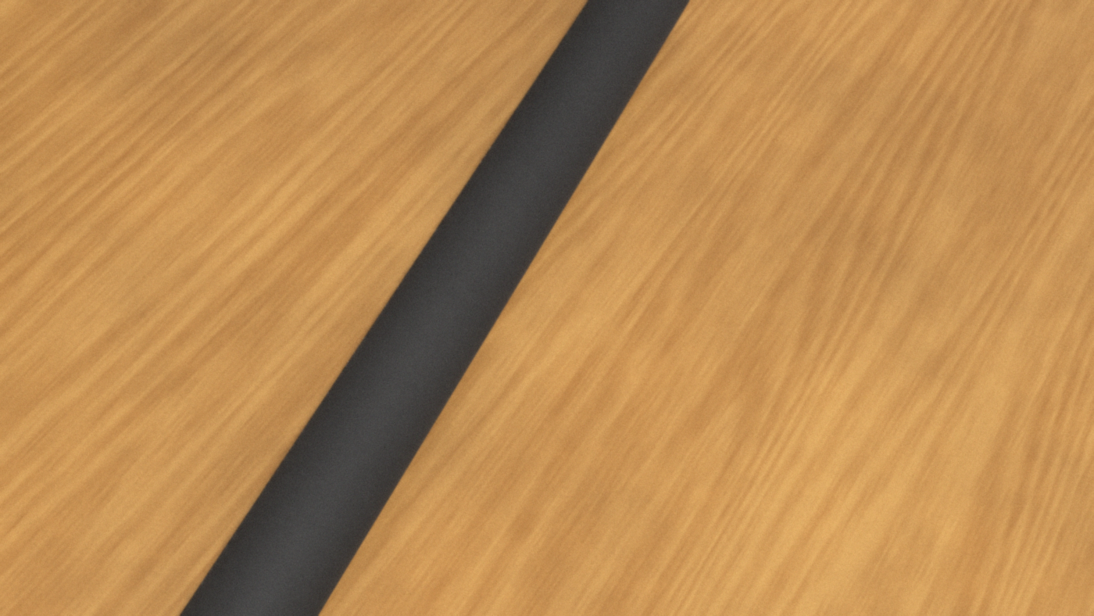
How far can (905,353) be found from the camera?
2.065ft

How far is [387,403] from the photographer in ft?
1.72

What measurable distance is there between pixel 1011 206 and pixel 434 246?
0.667ft

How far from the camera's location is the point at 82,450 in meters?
0.52

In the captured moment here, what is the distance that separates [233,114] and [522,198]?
0.268 feet

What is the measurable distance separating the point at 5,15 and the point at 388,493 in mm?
175

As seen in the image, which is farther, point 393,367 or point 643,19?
point 643,19

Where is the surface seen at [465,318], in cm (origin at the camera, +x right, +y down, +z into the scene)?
(-1.9, 0.3, 55.1)

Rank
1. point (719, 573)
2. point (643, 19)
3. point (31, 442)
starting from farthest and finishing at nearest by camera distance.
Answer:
point (643, 19), point (719, 573), point (31, 442)

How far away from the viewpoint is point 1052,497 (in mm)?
613

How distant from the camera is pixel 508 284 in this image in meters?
0.57

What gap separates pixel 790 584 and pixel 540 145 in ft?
0.42

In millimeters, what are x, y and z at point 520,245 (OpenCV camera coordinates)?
(-7, -15, 575)

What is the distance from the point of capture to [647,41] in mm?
643

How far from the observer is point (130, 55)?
23.79 inches

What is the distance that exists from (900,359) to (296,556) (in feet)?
0.68

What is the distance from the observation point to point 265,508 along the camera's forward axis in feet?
1.64

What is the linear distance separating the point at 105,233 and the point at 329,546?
11.3cm

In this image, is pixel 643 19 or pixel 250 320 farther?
pixel 643 19

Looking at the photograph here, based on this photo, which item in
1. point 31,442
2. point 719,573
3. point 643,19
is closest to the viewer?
point 31,442

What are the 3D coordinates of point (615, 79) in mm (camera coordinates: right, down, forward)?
(18, -62, 625)

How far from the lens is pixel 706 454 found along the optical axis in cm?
58.2

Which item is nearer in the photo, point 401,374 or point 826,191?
point 401,374
